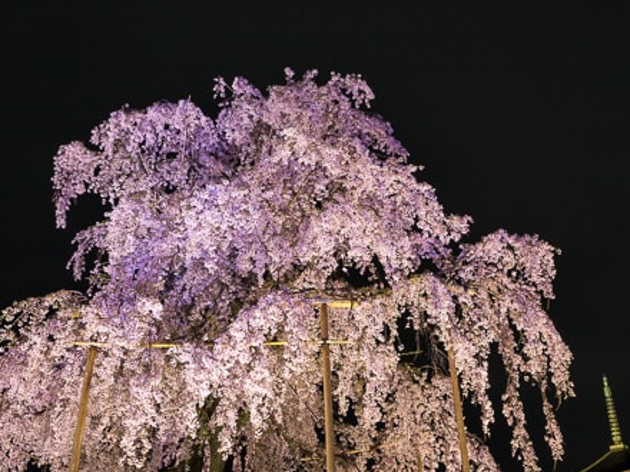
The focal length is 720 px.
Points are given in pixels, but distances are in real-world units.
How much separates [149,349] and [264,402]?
69.3 inches

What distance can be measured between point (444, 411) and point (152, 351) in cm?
572

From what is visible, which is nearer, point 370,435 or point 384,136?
point 384,136

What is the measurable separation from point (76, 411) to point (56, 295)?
6.00 ft

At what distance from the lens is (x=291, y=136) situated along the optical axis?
402 inches

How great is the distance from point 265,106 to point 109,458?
7.34 m

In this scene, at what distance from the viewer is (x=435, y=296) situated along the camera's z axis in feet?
32.8

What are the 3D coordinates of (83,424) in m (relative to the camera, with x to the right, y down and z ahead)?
(-2.92, 2.38, 9.12)

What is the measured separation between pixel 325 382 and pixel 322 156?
322 cm

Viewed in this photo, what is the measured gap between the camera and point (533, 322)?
1041 cm

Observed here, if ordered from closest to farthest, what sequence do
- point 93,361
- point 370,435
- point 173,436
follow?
point 93,361 < point 173,436 < point 370,435

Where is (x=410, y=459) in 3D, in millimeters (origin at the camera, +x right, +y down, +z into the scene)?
(1855, 4360, 13924)

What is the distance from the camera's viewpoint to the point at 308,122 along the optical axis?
10807 millimetres

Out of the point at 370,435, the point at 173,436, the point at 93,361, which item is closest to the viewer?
the point at 93,361

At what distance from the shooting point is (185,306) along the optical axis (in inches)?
427

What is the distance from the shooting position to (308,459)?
43.8ft

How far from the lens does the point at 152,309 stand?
31.2ft

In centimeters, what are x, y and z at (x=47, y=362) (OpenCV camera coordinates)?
(-409, 194, 1108)

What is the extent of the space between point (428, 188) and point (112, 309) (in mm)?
4923

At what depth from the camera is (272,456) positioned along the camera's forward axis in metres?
14.1

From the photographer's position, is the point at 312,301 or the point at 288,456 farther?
the point at 288,456

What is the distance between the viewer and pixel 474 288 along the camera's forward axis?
34.7ft
